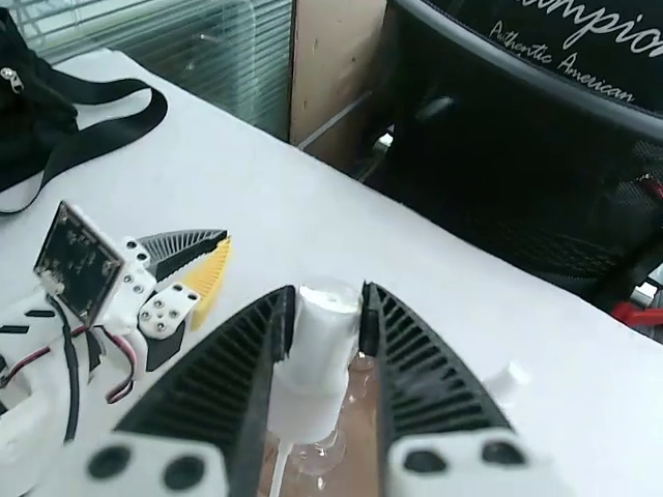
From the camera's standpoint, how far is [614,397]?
0.473 meters

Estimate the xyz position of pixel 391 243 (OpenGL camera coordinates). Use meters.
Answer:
(0.062, 0.006, -0.573)

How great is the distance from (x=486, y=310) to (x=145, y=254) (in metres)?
0.379

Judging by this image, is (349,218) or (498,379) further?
(349,218)

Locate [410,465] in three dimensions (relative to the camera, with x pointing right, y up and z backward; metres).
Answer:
(0.011, -0.035, -0.077)

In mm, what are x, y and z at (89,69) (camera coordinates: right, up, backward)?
(-410, 292, -763)

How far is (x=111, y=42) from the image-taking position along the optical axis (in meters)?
0.840

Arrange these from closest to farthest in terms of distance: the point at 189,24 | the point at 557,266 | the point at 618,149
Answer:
the point at 618,149 → the point at 557,266 → the point at 189,24

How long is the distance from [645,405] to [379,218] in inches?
13.70

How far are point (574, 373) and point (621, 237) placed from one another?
0.223 m

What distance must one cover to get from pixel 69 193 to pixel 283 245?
25.5 centimetres

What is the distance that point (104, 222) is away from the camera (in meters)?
0.522

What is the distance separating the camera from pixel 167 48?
93.1cm

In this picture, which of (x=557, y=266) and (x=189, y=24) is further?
(x=189, y=24)

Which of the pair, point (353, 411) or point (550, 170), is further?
point (550, 170)

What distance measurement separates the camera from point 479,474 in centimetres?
7.4

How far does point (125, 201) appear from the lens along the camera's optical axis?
548mm

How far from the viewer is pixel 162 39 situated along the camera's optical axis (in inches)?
35.93

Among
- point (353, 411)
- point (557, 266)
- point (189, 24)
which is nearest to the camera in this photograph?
point (353, 411)

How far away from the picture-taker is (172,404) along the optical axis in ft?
0.305

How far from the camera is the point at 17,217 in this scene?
510 mm

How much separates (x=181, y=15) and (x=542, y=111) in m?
0.724

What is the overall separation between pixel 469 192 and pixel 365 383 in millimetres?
395
